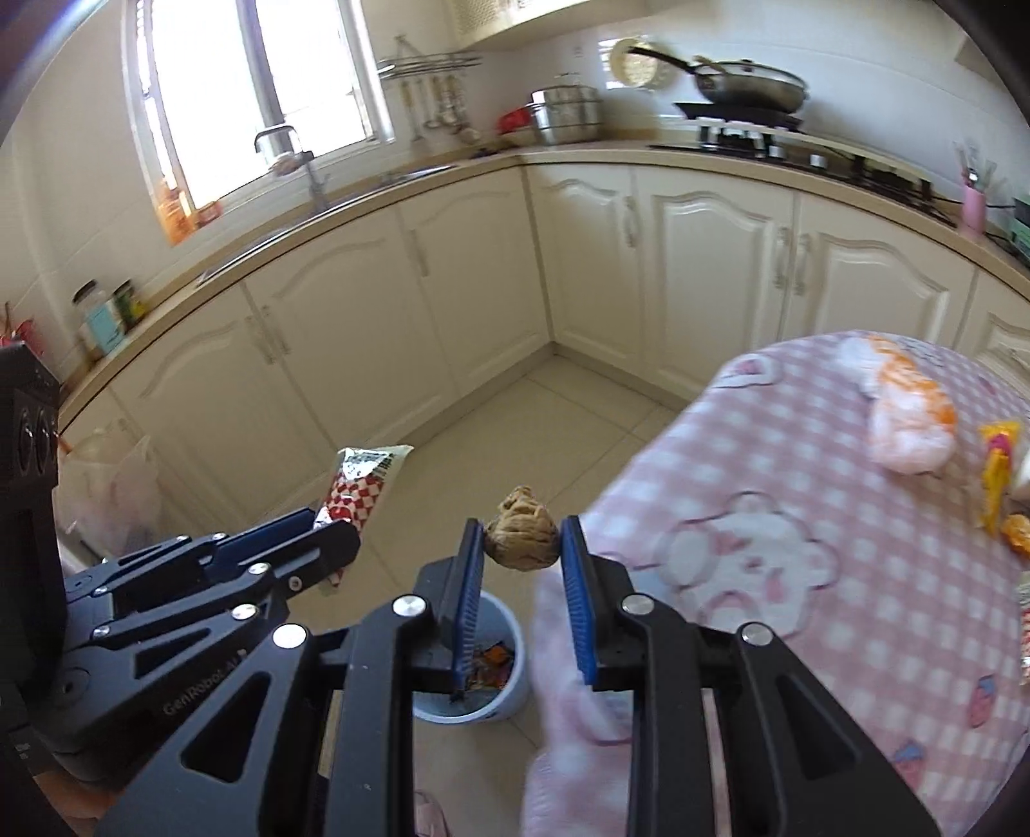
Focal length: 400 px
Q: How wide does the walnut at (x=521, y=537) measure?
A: 23 millimetres.
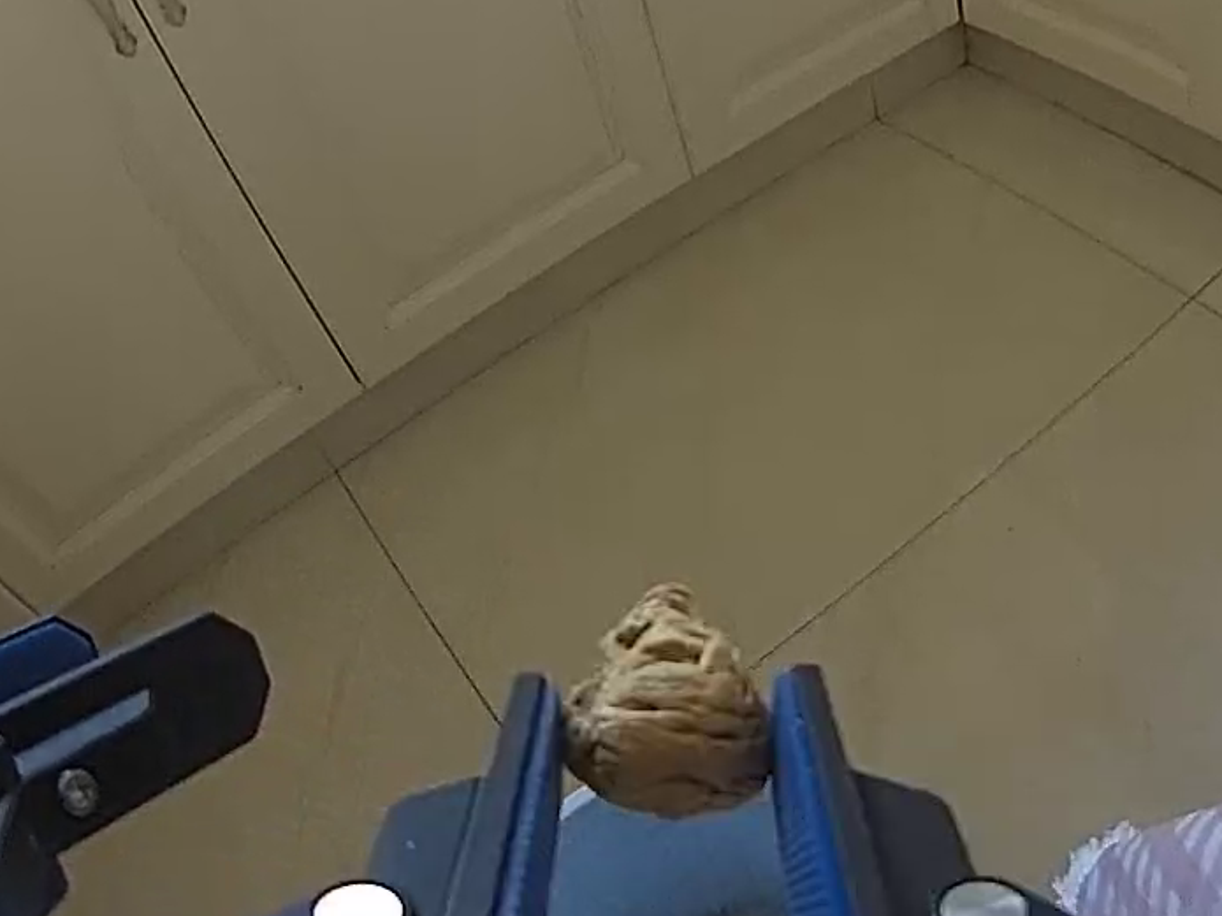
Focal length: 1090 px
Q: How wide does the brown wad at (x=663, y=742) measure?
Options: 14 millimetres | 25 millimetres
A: 25 millimetres
